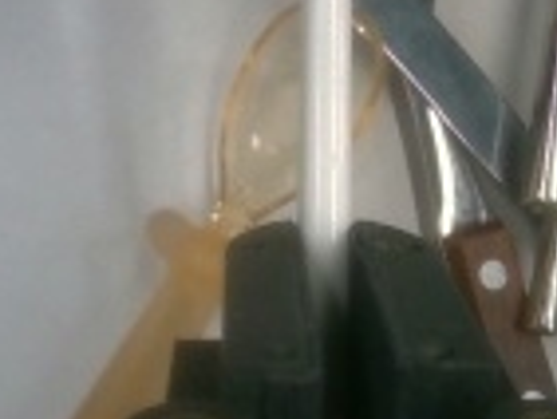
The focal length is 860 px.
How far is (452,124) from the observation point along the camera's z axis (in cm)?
17.9

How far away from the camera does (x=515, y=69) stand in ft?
0.63

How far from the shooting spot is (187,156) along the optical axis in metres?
0.17

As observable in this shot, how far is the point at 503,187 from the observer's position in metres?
0.18

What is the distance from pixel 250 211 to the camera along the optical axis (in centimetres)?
17.3

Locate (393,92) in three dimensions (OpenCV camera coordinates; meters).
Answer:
(0.024, -0.024, 0.183)

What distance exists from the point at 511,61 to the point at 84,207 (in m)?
0.10

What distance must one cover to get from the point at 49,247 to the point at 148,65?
42 millimetres

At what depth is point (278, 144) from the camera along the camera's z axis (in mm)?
178

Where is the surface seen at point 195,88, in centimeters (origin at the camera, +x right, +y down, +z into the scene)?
(-1.7, -2.5, 17.8)

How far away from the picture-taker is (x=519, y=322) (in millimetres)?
170

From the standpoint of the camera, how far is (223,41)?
0.18 meters

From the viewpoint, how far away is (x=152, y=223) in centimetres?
16.4

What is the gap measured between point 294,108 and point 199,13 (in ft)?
0.09

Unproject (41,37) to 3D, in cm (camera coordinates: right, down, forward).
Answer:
(-4.8, -3.5, 17.4)

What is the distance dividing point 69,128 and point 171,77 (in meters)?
0.02

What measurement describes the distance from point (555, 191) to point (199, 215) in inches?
2.84

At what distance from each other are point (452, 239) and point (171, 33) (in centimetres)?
7.1
